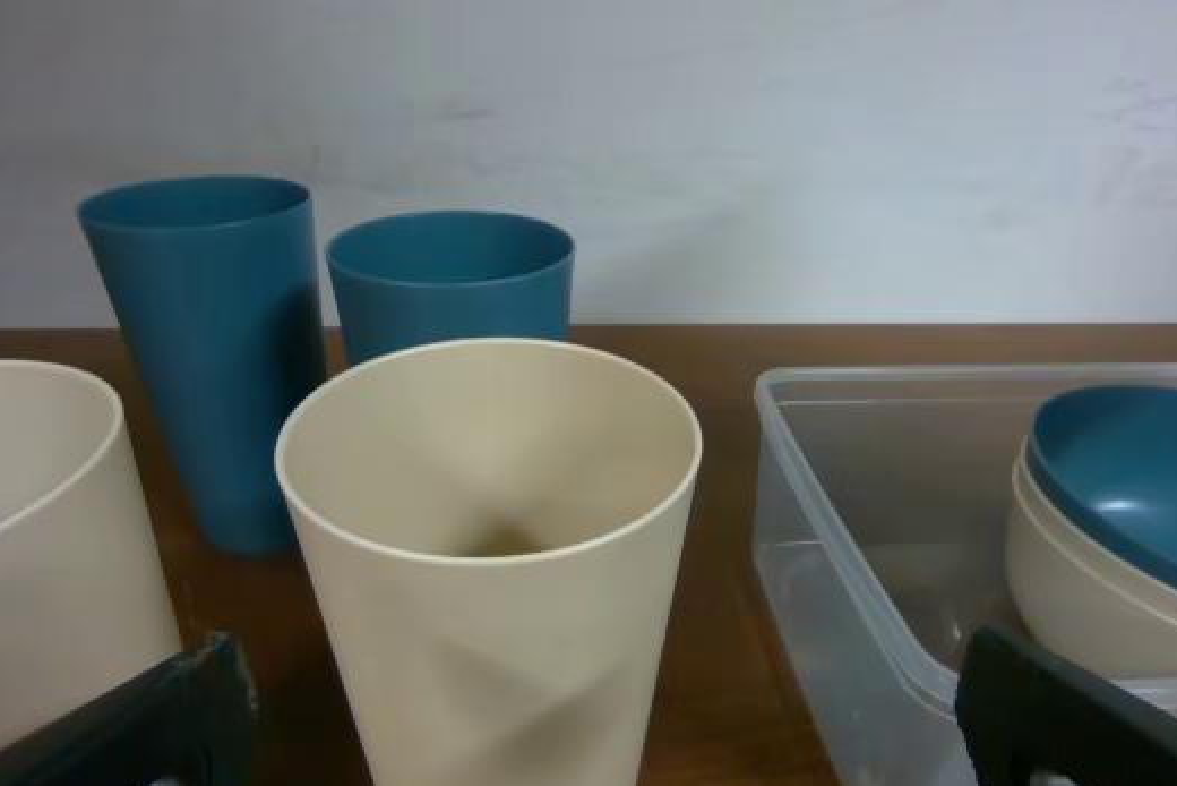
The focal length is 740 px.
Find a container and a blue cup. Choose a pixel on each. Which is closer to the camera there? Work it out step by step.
Container: pixel (892, 440), depth ≈ 35.8 cm
Blue cup: pixel (202, 245), depth ≈ 27.9 cm
Depths: 27.9 < 35.8
Answer: blue cup
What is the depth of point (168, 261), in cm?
28.1
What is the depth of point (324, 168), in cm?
56.4
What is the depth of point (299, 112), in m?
0.542
